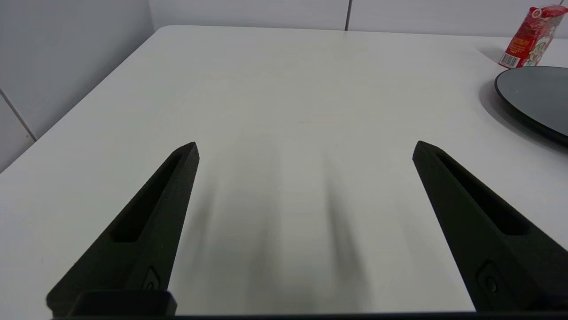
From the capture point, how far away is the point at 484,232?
0.080 metres

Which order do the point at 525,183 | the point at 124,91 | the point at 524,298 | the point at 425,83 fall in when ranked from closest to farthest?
the point at 524,298 < the point at 525,183 < the point at 124,91 < the point at 425,83

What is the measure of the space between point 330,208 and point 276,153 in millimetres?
83

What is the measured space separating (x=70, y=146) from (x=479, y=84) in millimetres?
535

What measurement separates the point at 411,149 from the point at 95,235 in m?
0.298

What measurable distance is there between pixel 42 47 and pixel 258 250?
12.97 inches

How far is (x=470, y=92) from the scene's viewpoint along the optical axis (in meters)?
0.403

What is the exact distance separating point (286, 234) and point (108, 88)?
32.7cm

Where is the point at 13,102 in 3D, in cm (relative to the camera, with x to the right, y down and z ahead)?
(-27.1, -6.0, 28.0)

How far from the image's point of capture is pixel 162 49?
482 millimetres

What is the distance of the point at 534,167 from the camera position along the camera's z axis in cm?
28.6

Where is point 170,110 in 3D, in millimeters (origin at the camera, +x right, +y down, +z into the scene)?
(-142, -65, 345)

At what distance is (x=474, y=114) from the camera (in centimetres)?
36.0

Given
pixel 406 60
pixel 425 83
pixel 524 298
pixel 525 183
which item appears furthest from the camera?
pixel 406 60

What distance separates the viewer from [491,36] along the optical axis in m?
0.589

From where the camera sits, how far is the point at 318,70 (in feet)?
1.448

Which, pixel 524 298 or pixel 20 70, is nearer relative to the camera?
pixel 524 298

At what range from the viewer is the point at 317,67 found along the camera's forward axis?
450 mm

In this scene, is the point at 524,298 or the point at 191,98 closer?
the point at 524,298

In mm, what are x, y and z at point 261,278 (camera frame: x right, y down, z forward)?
(-18, 77, 192)

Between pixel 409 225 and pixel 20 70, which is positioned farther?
pixel 20 70

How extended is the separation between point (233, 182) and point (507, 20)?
65.8cm

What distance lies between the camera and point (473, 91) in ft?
1.332
